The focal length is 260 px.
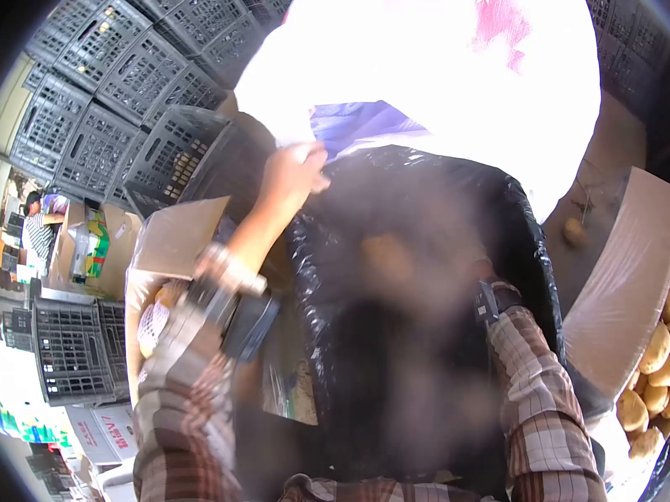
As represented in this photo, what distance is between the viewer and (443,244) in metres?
0.487

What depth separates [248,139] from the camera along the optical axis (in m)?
0.523

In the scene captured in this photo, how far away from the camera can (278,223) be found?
272mm

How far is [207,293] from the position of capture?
0.219m

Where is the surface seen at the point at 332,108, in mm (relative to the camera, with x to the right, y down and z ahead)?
(-8, -280, 451)

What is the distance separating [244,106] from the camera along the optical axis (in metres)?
0.331

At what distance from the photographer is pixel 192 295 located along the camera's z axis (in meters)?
0.218

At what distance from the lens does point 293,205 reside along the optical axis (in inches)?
10.99

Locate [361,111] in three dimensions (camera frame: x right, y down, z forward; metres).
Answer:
(0.047, -0.277, 0.454)

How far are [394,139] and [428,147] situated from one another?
0.053 metres

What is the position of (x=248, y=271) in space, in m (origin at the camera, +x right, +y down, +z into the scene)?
(-0.087, 0.020, 0.249)

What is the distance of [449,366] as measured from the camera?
50.6 cm

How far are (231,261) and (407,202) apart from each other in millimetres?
355

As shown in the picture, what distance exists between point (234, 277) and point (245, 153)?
0.396m

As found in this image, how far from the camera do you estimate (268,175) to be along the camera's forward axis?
0.910ft
